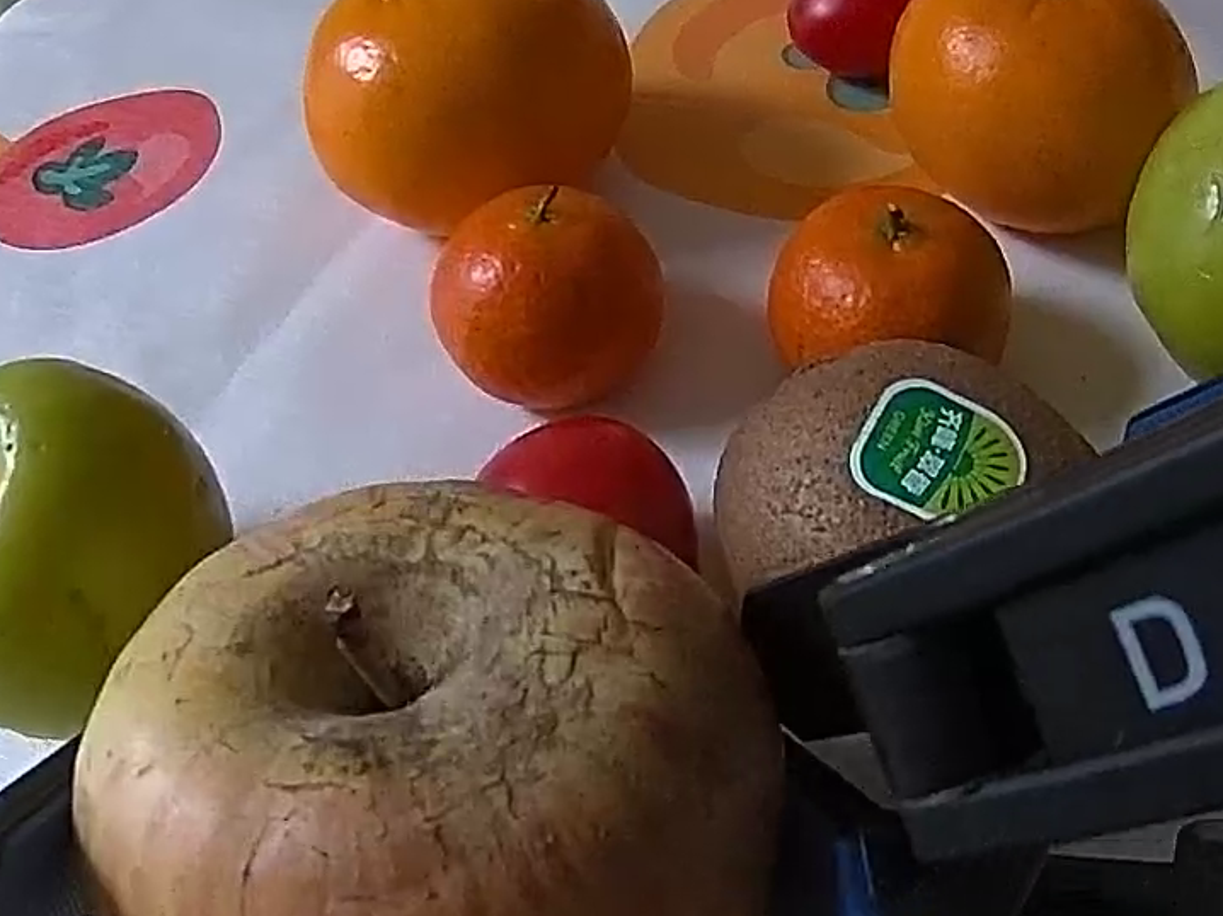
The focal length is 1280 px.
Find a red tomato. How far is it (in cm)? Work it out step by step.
Location: (603, 465)
Endpoints: (516, 438), (692, 507)
Span in pixels = sqrt((692 - 516)**2 + (507 - 438)**2) = 189 px
True span ~ 2.6 cm
Depth = focal length * true span / span in pixels = 1280 * 2.6 / 189 = 17.6 cm
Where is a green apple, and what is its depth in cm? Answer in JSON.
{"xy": [45, 504], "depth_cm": 15.9}
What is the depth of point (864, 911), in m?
0.094
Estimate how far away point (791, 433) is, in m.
0.154
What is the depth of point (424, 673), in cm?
11.5
